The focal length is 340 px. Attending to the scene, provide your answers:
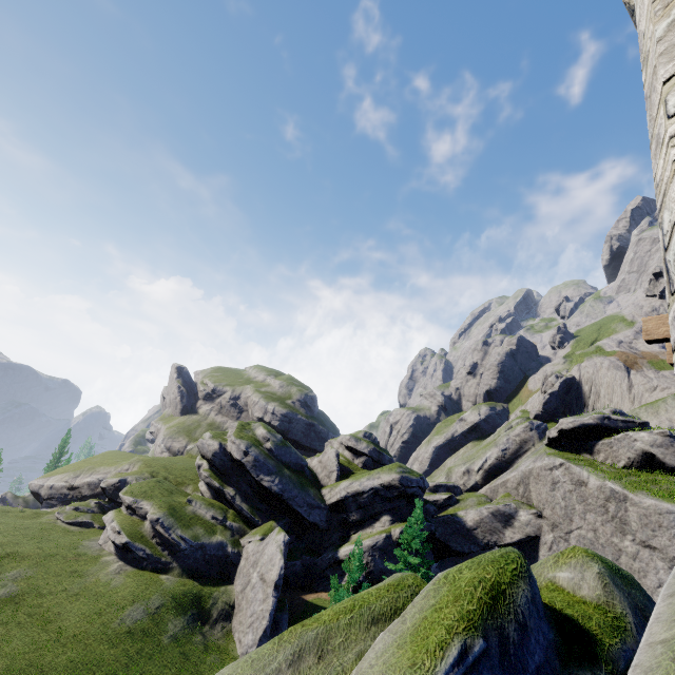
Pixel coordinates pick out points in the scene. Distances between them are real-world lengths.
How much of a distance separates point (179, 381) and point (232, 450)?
42.0 m

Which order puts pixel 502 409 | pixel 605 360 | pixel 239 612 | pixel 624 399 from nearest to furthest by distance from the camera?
pixel 239 612 < pixel 624 399 < pixel 605 360 < pixel 502 409

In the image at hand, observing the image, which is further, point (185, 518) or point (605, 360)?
point (605, 360)

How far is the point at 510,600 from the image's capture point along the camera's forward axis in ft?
12.3

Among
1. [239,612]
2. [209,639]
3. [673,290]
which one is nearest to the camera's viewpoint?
[673,290]

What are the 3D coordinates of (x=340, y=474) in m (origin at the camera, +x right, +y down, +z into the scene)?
(0.35, 18.22, 45.03)

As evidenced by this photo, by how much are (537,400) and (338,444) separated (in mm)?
42284

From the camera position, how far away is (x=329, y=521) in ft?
128

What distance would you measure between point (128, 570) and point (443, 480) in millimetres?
40493

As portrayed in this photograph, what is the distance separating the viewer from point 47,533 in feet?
114

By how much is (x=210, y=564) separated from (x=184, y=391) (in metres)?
45.9

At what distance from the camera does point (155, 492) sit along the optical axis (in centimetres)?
3775

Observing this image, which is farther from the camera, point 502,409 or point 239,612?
point 502,409

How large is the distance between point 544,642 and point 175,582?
37.0 metres

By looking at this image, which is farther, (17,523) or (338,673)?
(17,523)

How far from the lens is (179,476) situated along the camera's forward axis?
150 feet

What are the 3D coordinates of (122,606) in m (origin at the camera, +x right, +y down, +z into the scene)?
(-16.89, 21.21, 26.56)

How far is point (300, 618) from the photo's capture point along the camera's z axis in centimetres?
3041

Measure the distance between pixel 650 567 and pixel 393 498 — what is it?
21.1 meters

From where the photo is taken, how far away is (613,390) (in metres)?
57.0

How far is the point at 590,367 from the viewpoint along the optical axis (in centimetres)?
6200

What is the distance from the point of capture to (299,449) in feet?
222

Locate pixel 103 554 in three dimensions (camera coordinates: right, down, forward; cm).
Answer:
(-2260, 2097, 3266)
